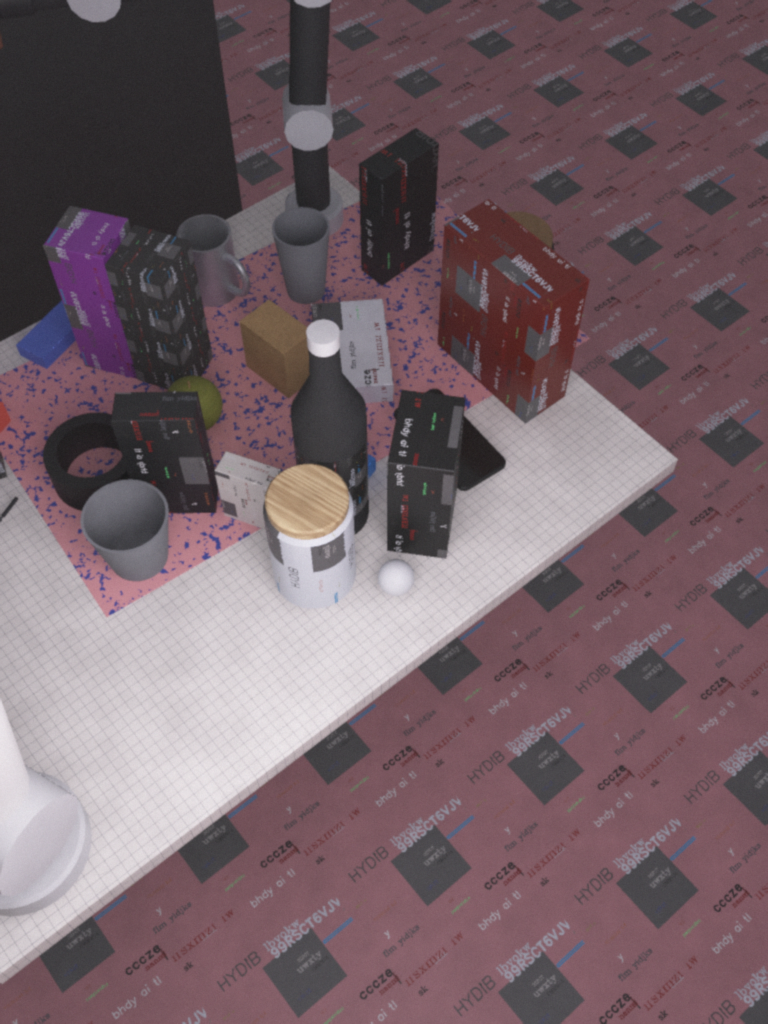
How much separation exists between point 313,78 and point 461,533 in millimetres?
563

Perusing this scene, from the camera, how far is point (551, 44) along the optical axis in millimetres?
2783

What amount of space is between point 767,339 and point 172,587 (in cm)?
150.4

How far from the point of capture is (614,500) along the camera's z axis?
4.197ft

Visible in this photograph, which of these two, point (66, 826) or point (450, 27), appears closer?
point (66, 826)

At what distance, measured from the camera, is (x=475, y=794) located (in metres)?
1.746

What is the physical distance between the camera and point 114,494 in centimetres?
120.0

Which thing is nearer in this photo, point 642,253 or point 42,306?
point 42,306

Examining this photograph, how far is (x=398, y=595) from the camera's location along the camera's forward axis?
1.196m

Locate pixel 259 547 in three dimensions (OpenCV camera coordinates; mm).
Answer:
(-139, 40, 1246)

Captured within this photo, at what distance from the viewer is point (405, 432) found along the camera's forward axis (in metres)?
1.121

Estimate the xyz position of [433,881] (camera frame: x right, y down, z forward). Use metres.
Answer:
(0.074, 0.552, 1.674)

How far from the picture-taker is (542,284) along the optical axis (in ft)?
3.897

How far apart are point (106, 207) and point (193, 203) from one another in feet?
0.552

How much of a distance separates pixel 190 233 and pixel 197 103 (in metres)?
0.424

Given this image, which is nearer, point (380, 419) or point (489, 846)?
point (380, 419)

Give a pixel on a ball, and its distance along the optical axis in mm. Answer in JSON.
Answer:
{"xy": [396, 577], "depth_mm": 1182}

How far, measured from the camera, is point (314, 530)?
1.077 metres
